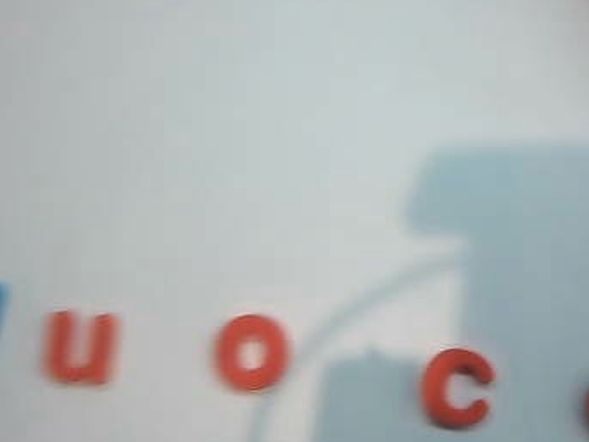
What's the grasp width for the letter magnets at (254, 351) in mm? Number only.
Answer:
25
What depth would a depth sensor at the camera report for the letter magnets at (254, 351) in mm? Number only.
Answer:
260
